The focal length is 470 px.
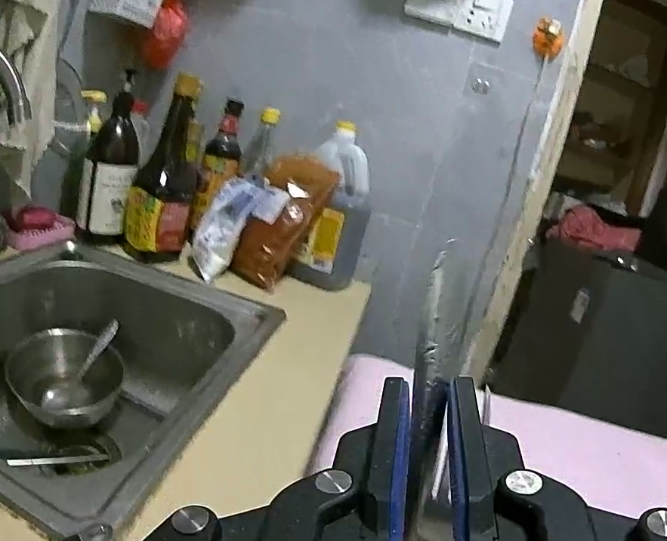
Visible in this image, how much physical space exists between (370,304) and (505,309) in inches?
9.53

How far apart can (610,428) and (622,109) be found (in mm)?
1891

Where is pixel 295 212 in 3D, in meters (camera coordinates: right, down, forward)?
(-0.055, -0.082, 0.661)

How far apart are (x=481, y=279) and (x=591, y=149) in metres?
1.483

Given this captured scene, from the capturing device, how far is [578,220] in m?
1.683

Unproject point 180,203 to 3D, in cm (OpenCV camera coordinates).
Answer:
(-21.7, -9.2, 62.3)

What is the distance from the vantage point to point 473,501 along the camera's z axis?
0.235 feet

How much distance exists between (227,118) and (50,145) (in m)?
0.294

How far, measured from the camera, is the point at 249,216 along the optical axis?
65.6 cm

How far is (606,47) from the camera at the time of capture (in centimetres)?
169.6

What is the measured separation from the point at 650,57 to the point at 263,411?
226.7 cm

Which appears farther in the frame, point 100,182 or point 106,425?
point 100,182

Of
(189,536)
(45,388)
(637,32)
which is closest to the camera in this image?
(189,536)

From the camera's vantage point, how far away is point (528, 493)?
0.070 m

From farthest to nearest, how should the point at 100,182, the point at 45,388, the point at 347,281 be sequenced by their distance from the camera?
1. the point at 347,281
2. the point at 100,182
3. the point at 45,388

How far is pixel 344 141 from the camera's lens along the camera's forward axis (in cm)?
68.6

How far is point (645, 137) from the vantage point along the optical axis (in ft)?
5.618

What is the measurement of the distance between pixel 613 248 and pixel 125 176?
1.668m

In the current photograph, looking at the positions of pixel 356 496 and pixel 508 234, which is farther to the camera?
pixel 508 234

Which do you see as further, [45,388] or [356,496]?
[45,388]

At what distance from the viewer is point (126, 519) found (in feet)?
0.741

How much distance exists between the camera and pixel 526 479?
0.240 feet

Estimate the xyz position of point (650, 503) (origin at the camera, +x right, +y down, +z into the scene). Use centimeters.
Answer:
(28.7, 22.5, 31.9)
